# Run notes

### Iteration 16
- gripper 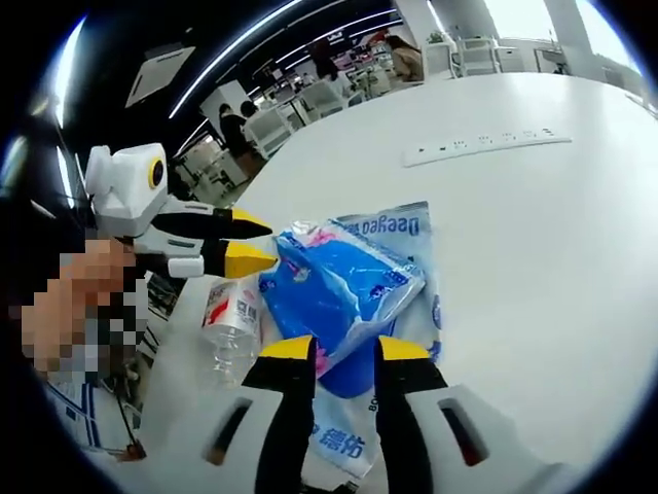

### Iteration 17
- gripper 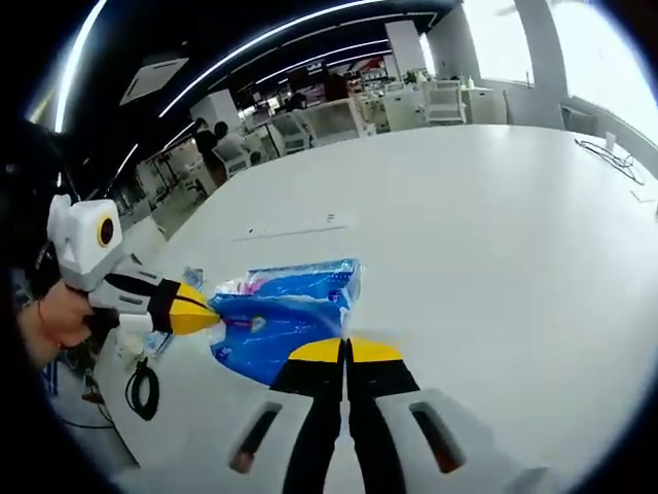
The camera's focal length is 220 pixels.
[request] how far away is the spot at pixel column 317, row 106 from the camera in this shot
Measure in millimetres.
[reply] 1518
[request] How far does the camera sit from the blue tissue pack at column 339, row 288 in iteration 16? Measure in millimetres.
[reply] 141
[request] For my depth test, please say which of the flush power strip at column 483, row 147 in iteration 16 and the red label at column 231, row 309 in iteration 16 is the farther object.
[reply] flush power strip
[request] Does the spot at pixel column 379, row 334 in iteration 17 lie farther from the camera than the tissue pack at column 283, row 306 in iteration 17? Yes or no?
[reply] yes
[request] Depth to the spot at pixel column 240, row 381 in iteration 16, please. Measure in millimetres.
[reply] 133
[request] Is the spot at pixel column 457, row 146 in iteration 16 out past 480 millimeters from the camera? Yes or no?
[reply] no
